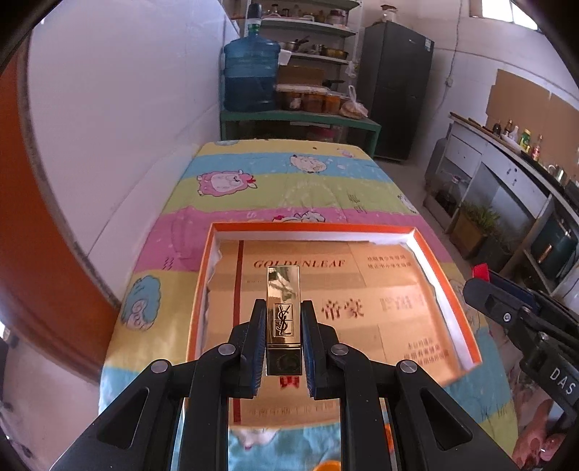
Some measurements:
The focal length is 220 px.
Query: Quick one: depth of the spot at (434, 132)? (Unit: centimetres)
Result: 164.0 centimetres
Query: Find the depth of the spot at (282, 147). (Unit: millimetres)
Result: 575 millimetres
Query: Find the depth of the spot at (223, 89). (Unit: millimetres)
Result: 828 millimetres
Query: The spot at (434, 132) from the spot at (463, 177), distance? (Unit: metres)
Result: 0.947 metres
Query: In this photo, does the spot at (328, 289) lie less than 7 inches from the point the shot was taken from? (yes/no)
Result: no
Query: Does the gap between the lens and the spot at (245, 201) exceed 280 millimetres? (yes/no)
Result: yes
